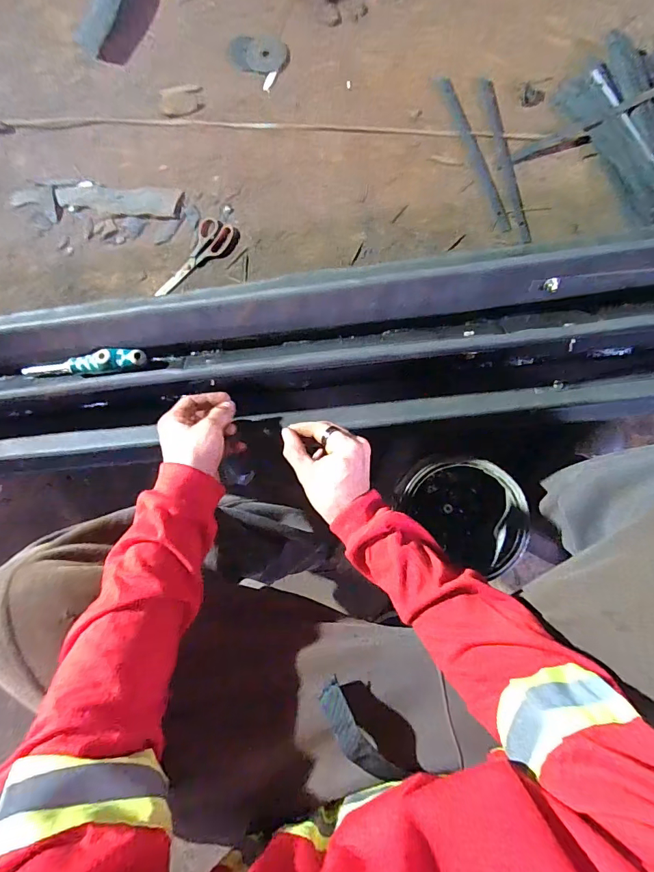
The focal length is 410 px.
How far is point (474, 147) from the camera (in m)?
0.767
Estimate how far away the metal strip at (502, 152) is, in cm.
76.5
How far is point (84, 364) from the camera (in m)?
0.509
